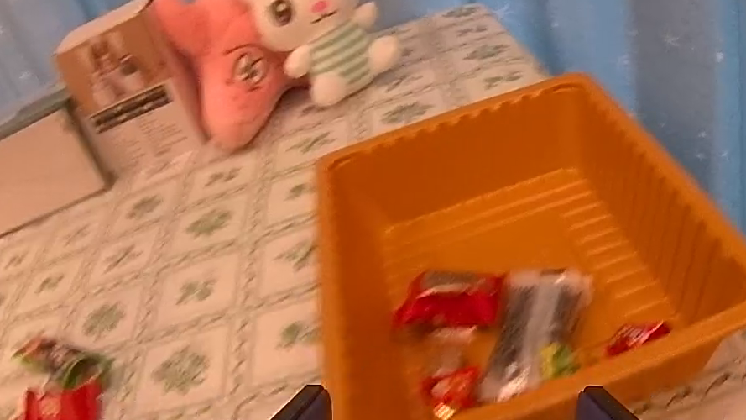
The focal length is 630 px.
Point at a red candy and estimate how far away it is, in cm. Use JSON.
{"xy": [443, 298], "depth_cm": 36.3}
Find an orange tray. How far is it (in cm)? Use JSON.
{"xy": [545, 173], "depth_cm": 47.3}
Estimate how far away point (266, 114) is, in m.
0.672
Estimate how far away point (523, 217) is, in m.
0.445
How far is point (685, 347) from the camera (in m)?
0.248
